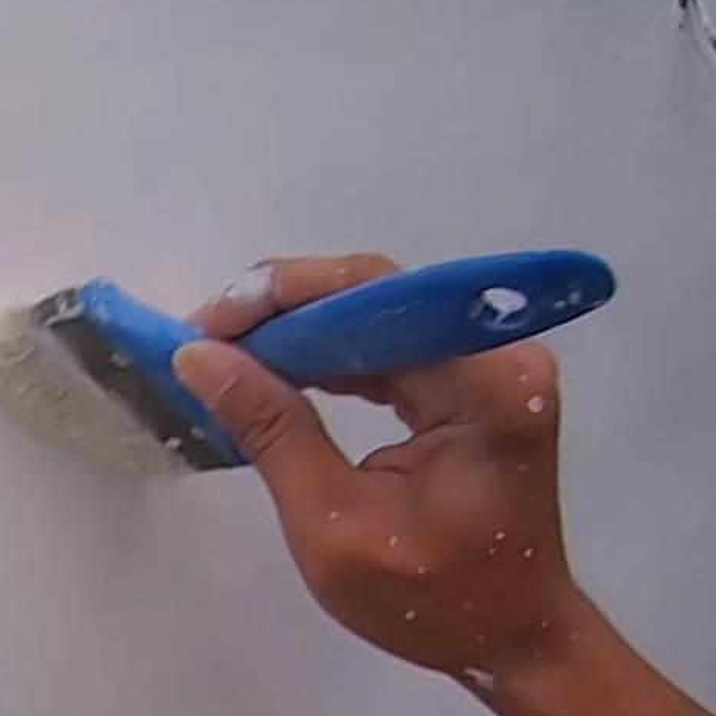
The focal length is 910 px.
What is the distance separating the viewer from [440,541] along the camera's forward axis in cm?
20.8

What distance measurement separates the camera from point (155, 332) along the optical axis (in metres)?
0.24

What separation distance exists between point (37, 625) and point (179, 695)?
6.8 centimetres

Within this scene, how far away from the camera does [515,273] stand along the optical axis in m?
0.17

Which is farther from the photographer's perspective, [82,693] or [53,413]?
[82,693]

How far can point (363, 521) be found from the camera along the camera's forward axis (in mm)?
207

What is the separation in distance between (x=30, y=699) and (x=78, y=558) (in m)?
0.05

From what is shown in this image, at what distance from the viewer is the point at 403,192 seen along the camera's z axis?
60.0cm

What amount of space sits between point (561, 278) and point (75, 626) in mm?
216

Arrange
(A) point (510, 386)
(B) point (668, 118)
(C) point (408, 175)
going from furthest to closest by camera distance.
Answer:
(C) point (408, 175) → (B) point (668, 118) → (A) point (510, 386)

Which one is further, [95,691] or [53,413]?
[95,691]

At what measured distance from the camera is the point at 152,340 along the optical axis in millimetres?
240

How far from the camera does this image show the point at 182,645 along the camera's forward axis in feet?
1.11

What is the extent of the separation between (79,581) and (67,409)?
2.58 inches

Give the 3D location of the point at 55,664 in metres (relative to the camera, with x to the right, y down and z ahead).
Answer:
(-0.100, 0.101, 0.302)

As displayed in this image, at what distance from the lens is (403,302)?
19.0 centimetres

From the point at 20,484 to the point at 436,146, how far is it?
369 mm

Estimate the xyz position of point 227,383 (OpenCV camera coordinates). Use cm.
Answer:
(-3.2, 0.6, 22.4)

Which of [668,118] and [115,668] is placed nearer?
[115,668]

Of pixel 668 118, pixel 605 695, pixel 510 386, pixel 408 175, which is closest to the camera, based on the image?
pixel 510 386

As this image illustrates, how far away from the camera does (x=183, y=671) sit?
34.0 cm

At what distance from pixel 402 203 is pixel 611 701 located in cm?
41.5

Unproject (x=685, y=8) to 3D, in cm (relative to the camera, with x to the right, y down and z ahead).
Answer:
(15.8, -16.8, 43.8)
